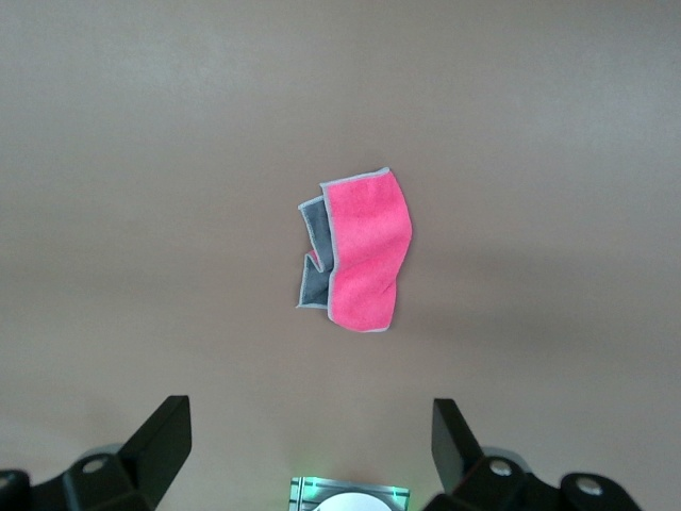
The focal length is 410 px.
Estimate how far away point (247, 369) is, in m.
0.62
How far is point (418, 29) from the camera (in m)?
0.49
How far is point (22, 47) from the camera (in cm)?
50.1
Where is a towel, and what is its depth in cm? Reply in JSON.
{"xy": [358, 224], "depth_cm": 54.6}
